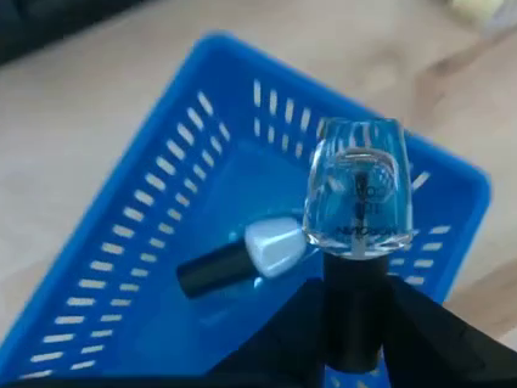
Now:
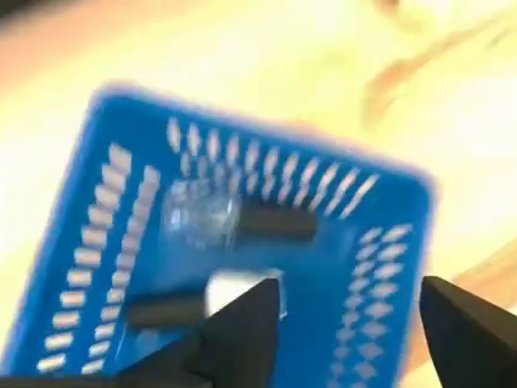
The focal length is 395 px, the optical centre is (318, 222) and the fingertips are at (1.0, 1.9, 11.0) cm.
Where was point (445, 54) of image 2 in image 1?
[496, 47]
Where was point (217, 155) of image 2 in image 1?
[291, 121]
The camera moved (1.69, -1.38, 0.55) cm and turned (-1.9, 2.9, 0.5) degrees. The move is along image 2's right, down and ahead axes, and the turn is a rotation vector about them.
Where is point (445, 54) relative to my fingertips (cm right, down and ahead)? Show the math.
In image 1: (496, 47)
Lens distortion: small
Corrected for the turn = (496, 47) rotated by (1.9, -2.9, -0.5) degrees = (473, 34)
Shift in x = 473 - 445 = 28 px
Pixels from centre = 473 - 318 = 155 px
Depth = (focal length * move right - pixels from centre * move ahead) / shift = (395 * 1.69 - 155 * 0.55) / 28 = (667.55 - 85.25) / 28 = 582.3 / 28 = 20.8 cm
Right of the camera = (x - centre x) * depth / focal length = (445 - 318) * 20.8 / 395 = 6.7 cm
Down from the camera = (y - centre y) * depth / focal length = (54 - 222) * 20.8 / 395 = -8.8 cm
Offset = (right, down, depth) - fingertips = (6.7, -8.8, 20.8) - (1.0, 1.9, 11.0) = (5.7, -10.7, 9.8) cm
Would closing now pinch that exact spot? no
